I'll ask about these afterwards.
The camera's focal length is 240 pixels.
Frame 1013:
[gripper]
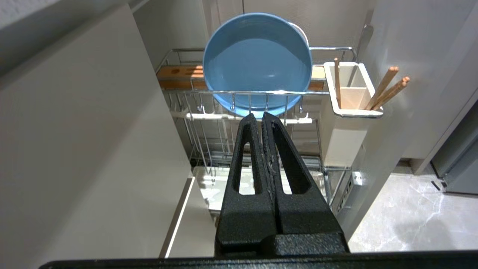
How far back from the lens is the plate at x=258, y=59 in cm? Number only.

46.8

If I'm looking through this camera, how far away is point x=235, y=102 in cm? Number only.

48.8

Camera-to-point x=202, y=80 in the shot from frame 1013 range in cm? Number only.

51.5

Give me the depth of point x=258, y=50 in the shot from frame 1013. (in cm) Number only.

45.8

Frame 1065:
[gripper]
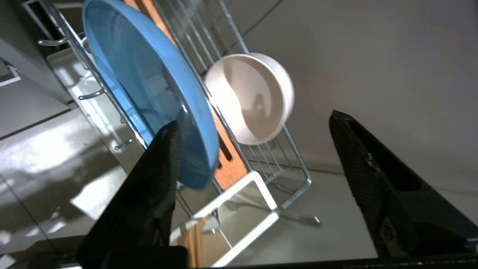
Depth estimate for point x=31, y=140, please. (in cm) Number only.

70.2

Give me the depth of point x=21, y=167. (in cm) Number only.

70.8

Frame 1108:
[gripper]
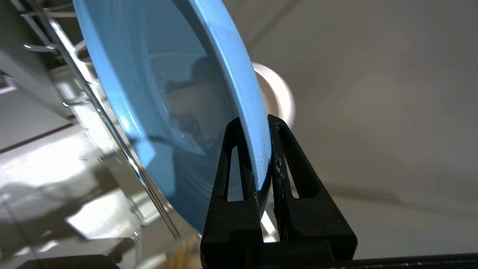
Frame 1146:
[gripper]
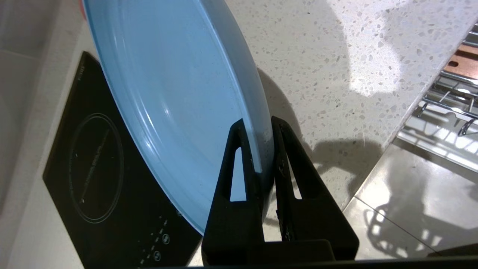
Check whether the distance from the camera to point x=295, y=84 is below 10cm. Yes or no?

no

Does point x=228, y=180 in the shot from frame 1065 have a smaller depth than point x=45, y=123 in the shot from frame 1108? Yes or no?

yes

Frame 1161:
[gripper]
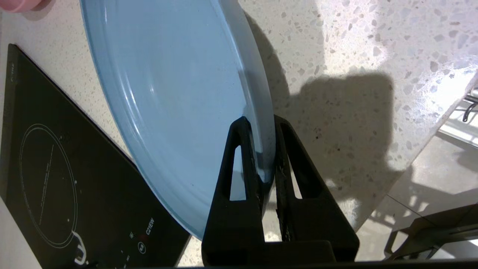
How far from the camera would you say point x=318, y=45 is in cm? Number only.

14.7

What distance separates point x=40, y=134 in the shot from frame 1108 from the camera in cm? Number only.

69.1

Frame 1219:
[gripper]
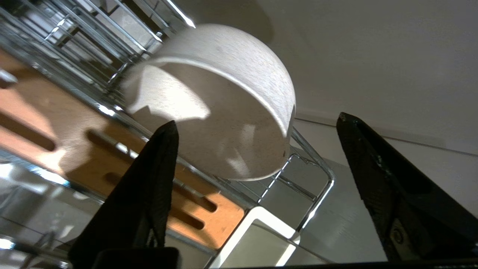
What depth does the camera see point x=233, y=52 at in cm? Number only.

12.3

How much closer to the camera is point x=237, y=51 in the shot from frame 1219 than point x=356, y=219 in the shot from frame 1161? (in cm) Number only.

2.1

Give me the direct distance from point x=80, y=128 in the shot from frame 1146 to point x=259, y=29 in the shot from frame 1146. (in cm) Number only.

40.7

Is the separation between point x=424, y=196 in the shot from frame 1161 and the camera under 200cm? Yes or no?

yes

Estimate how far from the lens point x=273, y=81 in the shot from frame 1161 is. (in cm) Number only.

16.5

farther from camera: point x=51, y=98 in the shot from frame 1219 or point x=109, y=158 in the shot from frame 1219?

point x=109, y=158 in the shot from frame 1219

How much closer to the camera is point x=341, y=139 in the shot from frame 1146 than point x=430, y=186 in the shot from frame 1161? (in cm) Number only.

60.5

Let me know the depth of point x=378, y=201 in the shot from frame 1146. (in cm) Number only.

93.8

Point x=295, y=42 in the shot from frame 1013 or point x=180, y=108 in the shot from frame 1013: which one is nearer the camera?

point x=295, y=42 in the shot from frame 1013

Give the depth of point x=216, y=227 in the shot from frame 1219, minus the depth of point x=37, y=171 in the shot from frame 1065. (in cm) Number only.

-51.5

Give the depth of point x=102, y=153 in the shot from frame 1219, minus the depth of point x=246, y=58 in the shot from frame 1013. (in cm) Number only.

-31.2

